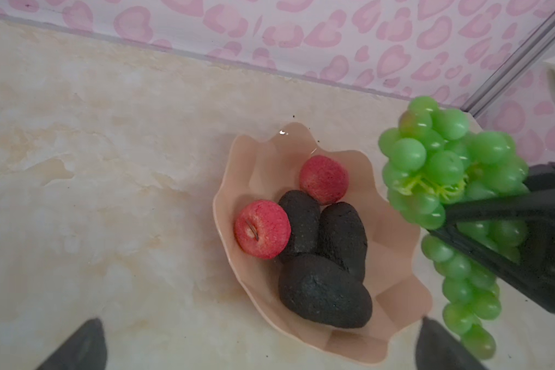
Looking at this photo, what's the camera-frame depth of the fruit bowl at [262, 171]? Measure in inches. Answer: 17.1 in
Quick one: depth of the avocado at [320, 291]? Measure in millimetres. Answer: 329 mm
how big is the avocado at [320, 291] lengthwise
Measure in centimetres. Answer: 9.0 cm
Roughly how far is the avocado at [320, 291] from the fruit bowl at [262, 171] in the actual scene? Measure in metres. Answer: 0.148 m
